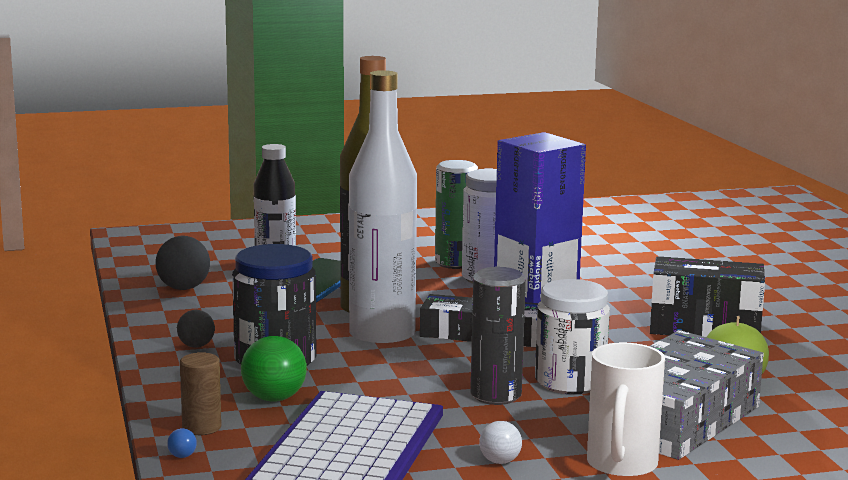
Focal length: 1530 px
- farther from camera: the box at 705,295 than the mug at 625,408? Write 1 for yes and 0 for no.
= 1
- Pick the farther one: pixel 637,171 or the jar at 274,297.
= pixel 637,171
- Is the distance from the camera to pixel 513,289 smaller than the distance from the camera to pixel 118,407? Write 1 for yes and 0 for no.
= 1
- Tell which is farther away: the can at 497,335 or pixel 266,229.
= pixel 266,229
